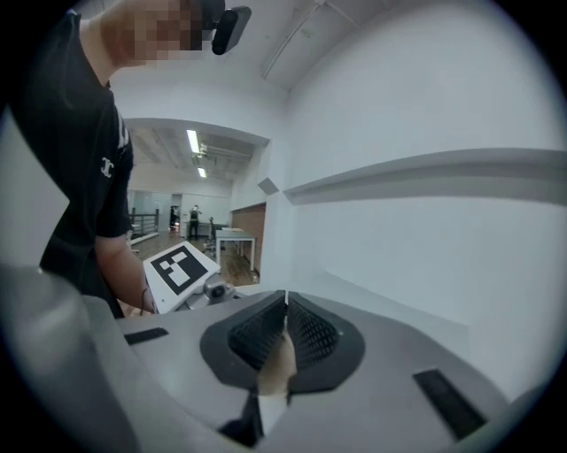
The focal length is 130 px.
Question: How much distance separates the camera from the surface at <244, 174> (feet)?
Answer: 12.3 feet

Question: Estimate how far from the lens the surface at <337, 282> is. Use feet.
Answer: 2.9 feet

Question: How far apart are the surface at <243, 282> and the surface at <337, 282> in real space, point to point (feet)?
Answer: 7.4 feet

Question: Along the viewing direction, how far away is the surface at <197, 189> (feet)?
Answer: 16.6 feet

Question: Checking: how far is the surface at <283, 264> from my camera right now (feet)?
Answer: 5.5 feet

